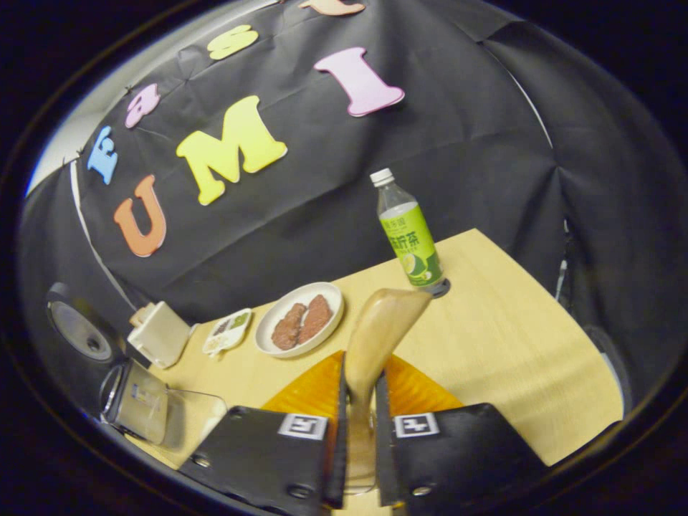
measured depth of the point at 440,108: 45.1 centimetres.
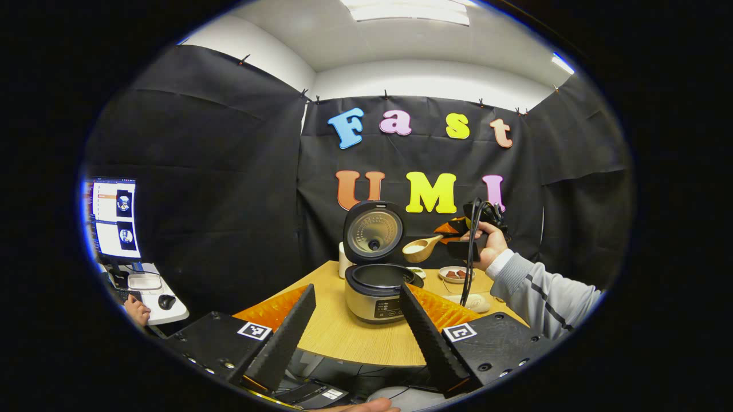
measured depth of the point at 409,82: 148.6 centimetres.
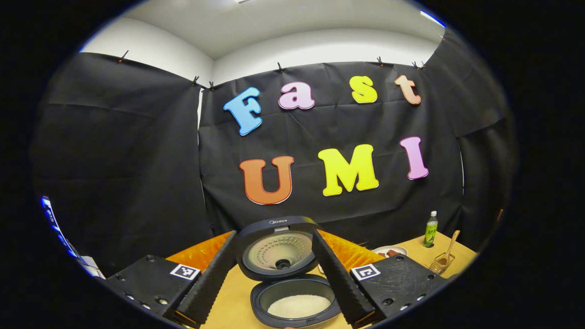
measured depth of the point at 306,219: 32.4 centimetres.
